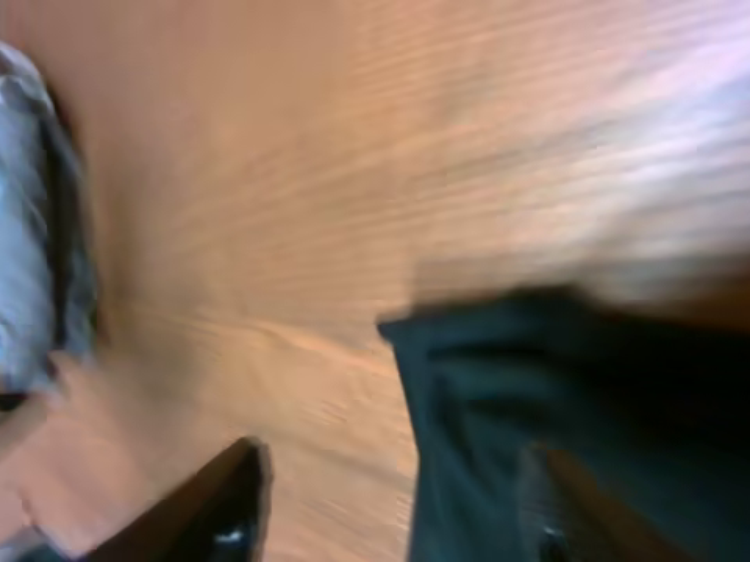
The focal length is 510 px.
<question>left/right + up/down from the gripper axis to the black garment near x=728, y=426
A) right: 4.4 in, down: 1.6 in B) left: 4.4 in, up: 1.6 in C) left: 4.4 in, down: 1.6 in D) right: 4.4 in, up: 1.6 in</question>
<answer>A)</answer>
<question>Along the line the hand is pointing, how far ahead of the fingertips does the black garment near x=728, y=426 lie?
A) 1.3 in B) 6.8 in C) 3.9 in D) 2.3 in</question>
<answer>D)</answer>
